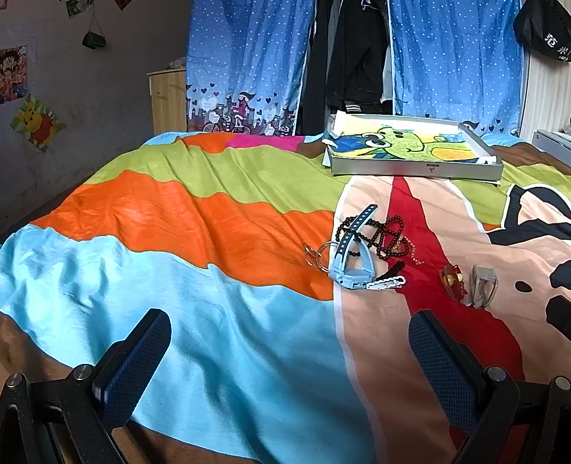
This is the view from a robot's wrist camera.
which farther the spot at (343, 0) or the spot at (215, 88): The spot at (215, 88)
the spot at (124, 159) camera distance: 550 mm
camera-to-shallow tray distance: 447 mm
